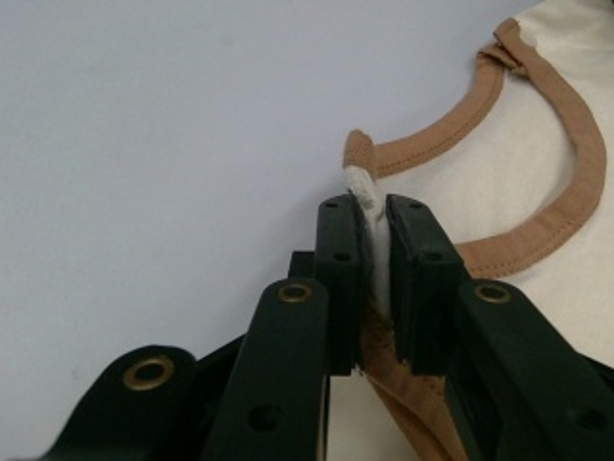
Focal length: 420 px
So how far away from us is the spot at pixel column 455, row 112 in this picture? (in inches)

6.4 in

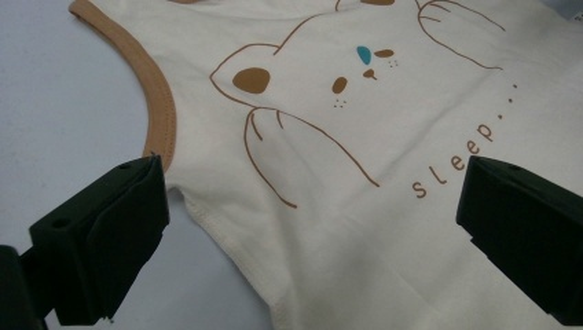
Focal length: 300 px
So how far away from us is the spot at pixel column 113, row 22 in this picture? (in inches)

7.5 in

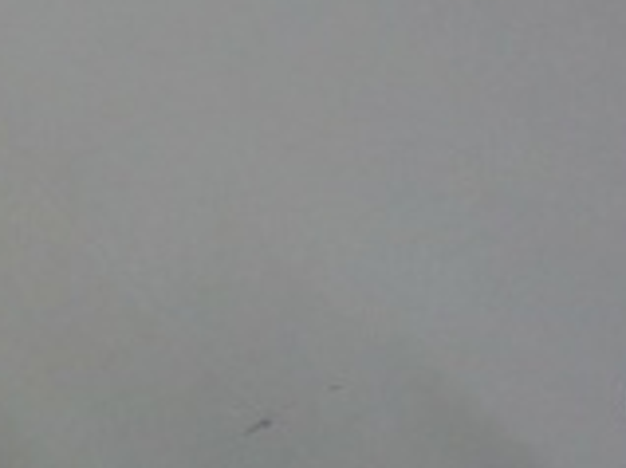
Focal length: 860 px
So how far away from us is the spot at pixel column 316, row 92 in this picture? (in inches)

10.4 in

